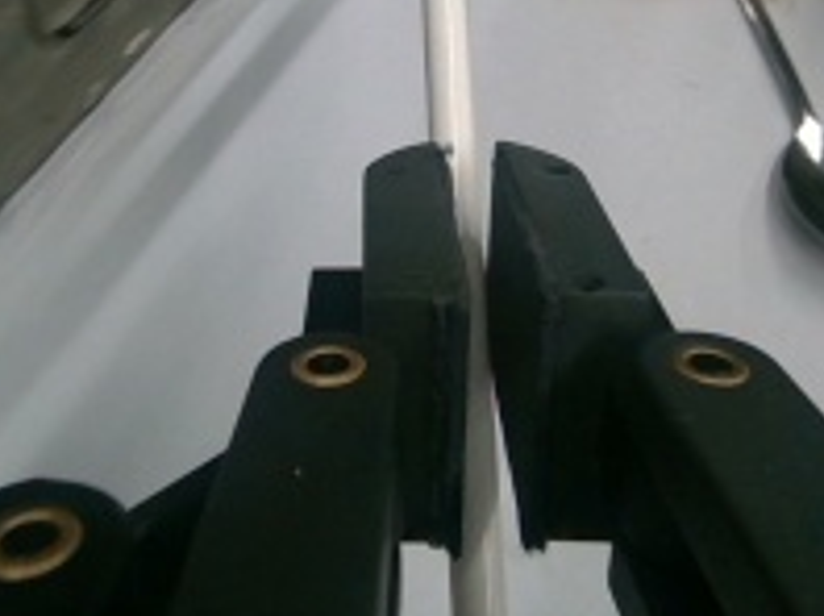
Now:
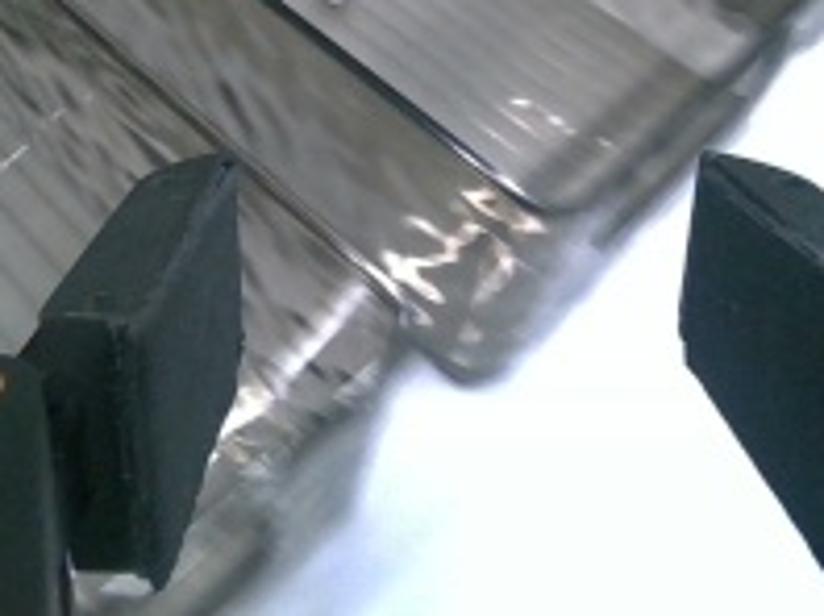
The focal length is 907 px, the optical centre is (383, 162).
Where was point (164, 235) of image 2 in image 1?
on the gripper
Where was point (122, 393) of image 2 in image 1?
on the gripper
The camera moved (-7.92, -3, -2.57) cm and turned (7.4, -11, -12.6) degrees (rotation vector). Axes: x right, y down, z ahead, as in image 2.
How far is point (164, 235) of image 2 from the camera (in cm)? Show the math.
In image 1: it moves with the camera, so can't triangulate
Depth ~ 8.2 cm
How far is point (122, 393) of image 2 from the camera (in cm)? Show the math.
In image 1: it moves with the camera, so can't triangulate
Depth ~ 6.9 cm
